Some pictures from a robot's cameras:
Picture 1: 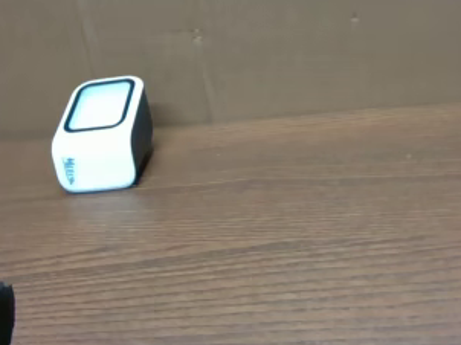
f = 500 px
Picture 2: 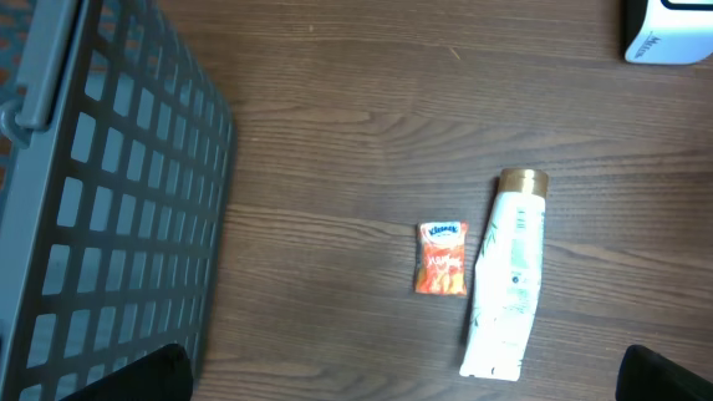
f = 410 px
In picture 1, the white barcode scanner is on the left.
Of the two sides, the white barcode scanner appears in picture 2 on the right.
